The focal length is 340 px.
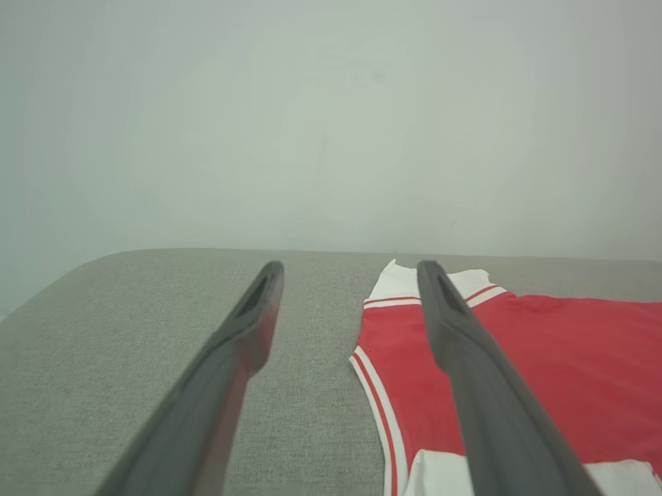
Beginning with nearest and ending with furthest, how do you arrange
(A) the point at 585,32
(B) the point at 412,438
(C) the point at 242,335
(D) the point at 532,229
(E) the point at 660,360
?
(C) the point at 242,335, (B) the point at 412,438, (E) the point at 660,360, (A) the point at 585,32, (D) the point at 532,229

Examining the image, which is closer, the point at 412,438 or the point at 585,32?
the point at 412,438

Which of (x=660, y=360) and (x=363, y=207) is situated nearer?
(x=660, y=360)

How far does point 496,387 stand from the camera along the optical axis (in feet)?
0.217

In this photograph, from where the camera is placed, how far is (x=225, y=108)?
577 mm

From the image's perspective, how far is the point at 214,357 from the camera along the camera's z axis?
7.4cm

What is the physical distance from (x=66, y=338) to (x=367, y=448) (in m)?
0.291

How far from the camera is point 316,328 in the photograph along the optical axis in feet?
1.035

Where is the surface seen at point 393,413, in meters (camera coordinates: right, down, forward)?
(0.045, 0.119, 0.234)

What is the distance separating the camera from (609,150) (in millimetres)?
599

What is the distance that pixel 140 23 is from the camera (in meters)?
0.528

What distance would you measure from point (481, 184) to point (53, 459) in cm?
67.5

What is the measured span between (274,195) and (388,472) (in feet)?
1.690

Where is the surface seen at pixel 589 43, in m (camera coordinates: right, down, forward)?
(0.430, -0.343, 0.531)

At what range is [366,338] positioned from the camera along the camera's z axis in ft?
0.977

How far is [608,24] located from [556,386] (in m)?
0.612

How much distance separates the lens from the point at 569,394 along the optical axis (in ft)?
0.820

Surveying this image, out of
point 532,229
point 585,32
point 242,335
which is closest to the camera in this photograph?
point 242,335

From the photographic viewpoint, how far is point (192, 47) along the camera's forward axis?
1.775ft

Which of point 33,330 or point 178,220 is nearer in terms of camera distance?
point 33,330

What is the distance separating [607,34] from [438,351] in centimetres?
72.5

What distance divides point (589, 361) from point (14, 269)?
3.195 ft

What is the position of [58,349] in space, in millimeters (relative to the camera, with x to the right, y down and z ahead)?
(-243, 91, 298)
